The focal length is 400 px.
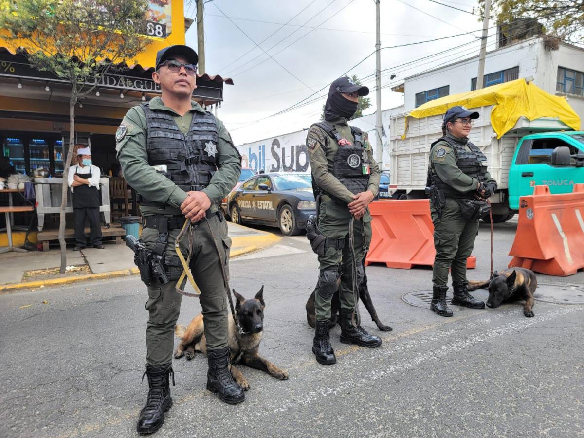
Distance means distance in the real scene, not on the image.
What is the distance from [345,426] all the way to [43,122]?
30.1ft

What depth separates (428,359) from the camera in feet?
9.85

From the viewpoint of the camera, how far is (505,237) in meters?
8.61

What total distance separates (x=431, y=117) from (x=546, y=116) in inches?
103

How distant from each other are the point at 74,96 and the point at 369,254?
16.7 feet

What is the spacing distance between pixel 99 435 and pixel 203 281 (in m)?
0.98

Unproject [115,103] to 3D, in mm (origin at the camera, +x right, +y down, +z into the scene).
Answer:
(-3765, -2449, 8484)

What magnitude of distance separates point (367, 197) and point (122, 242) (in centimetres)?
677

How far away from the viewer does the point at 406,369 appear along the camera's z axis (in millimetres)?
2855

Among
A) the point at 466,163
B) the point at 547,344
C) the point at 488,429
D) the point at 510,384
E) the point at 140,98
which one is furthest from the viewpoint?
the point at 140,98

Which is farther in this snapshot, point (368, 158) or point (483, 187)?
point (483, 187)

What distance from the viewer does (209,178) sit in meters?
2.49

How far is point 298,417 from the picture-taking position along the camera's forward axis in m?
2.30

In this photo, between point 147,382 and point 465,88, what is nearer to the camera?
point 147,382

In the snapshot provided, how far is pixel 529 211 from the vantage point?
5.43 meters

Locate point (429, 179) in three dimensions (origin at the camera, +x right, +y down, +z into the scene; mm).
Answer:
(1471, -424, 4266)

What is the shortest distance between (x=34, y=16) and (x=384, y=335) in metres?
5.68

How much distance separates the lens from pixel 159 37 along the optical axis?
29.0 feet

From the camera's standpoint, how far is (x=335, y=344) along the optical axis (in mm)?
3371

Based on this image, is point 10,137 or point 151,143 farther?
point 10,137

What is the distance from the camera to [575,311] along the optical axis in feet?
13.2

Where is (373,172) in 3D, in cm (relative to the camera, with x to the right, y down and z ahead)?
(67, -39, 332)

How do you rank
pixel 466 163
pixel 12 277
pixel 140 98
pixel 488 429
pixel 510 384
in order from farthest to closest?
pixel 140 98 → pixel 12 277 → pixel 466 163 → pixel 510 384 → pixel 488 429
